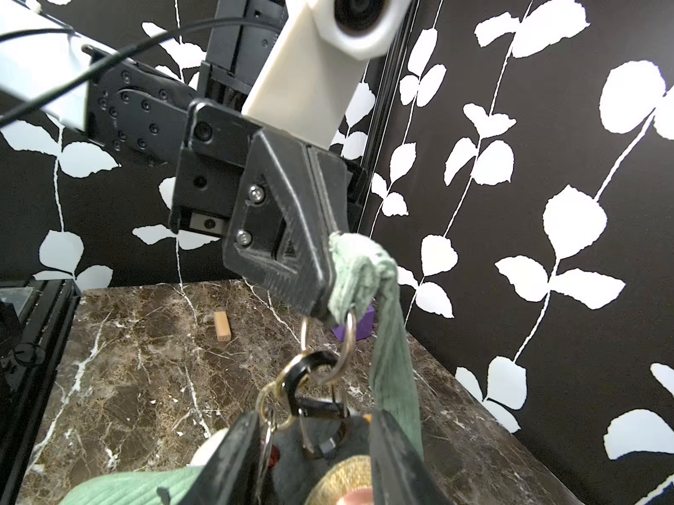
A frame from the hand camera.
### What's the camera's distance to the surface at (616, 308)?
432 mm

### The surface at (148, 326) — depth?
524 mm

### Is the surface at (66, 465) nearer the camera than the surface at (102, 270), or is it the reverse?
The surface at (66, 465)

